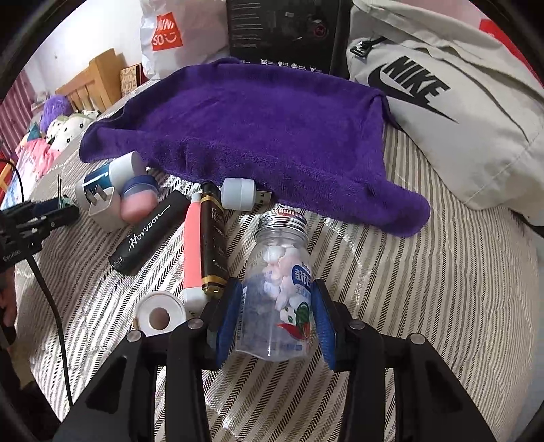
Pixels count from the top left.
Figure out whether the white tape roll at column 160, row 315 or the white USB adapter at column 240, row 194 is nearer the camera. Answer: That's the white tape roll.
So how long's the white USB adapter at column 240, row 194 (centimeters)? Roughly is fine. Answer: Around 4 centimeters long.
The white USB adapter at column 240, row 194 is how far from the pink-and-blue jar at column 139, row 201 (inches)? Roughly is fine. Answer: Roughly 3 inches.
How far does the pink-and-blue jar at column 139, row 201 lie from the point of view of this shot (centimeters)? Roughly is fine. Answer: 14 centimeters from the camera.
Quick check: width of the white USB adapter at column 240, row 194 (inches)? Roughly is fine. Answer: Approximately 1 inch.
